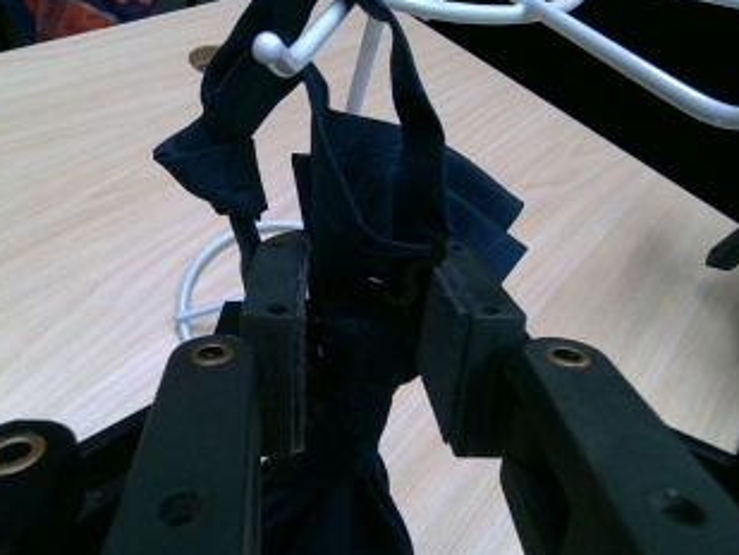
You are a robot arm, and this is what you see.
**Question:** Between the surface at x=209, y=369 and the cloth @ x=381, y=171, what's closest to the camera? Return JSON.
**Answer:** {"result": "surface at x=209, y=369"}

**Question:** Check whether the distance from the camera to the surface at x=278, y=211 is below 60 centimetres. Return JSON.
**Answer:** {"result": true}

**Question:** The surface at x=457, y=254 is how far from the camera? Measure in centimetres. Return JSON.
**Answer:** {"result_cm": 10.4}

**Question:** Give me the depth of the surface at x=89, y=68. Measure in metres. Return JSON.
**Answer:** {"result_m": 0.387}

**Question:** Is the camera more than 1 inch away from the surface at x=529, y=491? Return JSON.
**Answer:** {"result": true}

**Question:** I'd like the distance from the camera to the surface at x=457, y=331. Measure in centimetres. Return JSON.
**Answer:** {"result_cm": 8.4}

